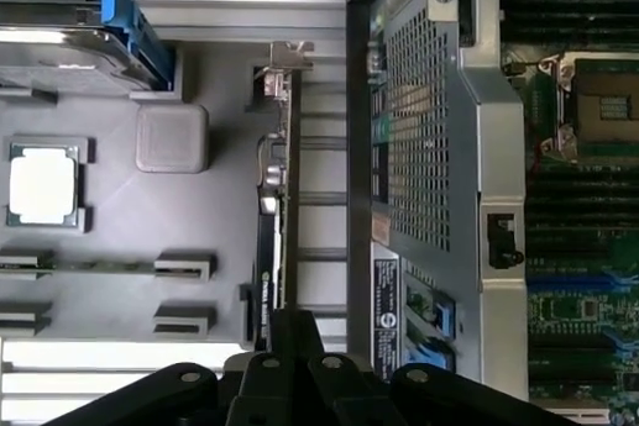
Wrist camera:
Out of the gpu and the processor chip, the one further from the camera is the processor chip.
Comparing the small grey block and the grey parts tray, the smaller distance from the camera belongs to the small grey block.
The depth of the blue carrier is 0.19 m.
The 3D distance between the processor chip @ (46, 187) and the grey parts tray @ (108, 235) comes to 0.05 m.
